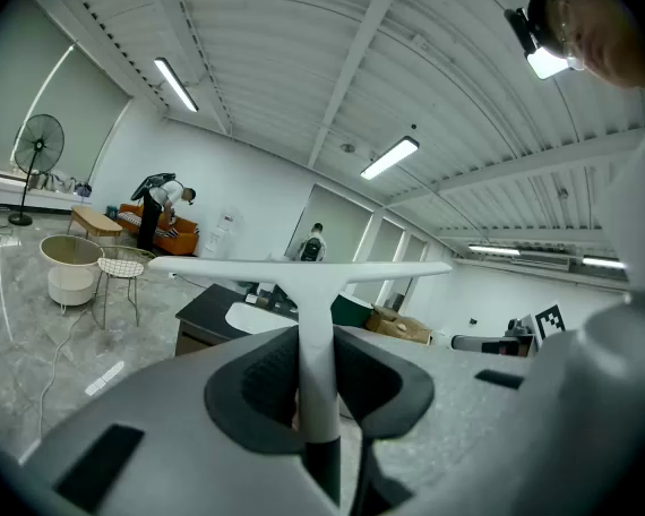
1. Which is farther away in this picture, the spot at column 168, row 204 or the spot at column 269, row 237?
The spot at column 269, row 237.
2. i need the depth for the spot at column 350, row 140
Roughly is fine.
About 7 feet.
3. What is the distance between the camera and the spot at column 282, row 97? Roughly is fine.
About 5 feet.
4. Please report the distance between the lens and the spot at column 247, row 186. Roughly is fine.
About 10 feet.
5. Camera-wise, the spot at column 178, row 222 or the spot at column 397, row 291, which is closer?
The spot at column 178, row 222.
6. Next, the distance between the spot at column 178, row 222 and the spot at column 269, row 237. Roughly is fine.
About 6 feet.
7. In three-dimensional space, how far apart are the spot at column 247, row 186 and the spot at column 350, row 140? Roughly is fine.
About 7 feet.
